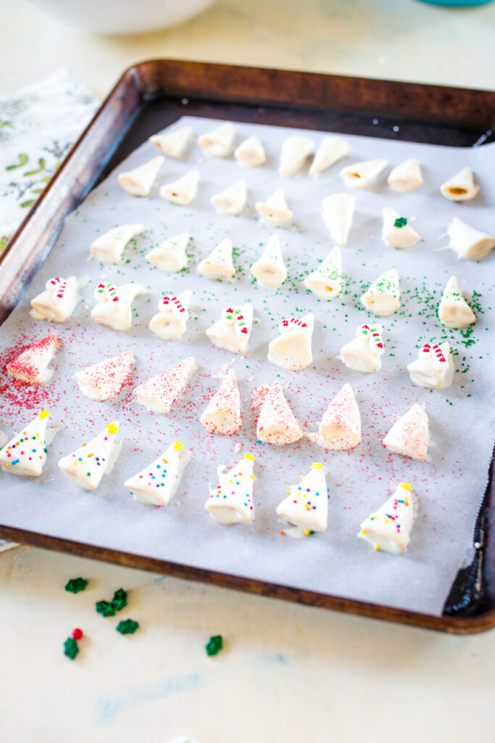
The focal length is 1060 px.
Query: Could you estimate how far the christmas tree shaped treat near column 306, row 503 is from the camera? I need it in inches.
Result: 19.5 inches
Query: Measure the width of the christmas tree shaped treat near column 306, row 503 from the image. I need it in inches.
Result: 0.8 inches
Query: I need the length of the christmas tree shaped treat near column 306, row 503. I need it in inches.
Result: 1.4 inches
